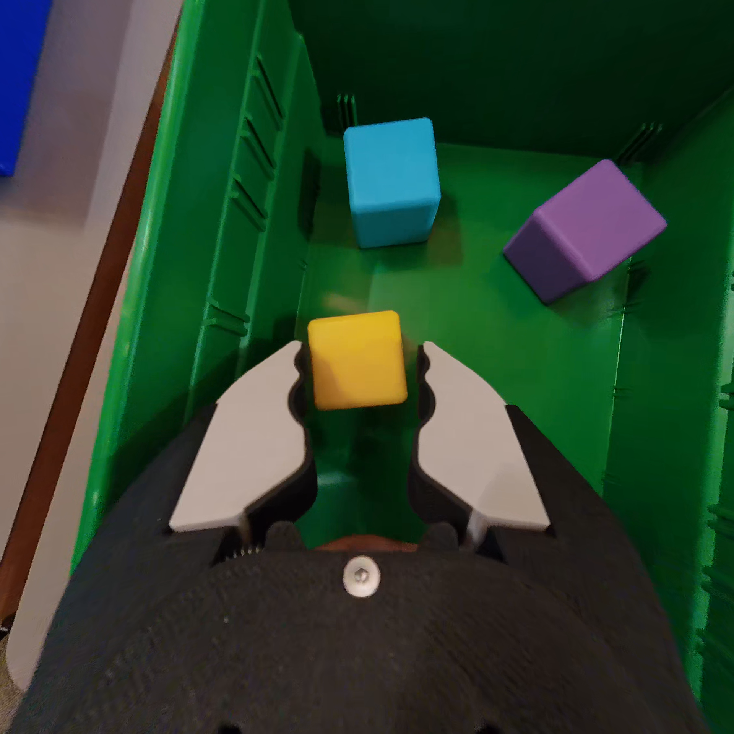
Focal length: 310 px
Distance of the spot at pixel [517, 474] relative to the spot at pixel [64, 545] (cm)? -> 26.1 centimetres
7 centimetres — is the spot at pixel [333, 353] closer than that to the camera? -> No
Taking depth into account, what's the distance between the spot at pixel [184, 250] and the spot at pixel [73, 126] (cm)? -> 21.9 centimetres
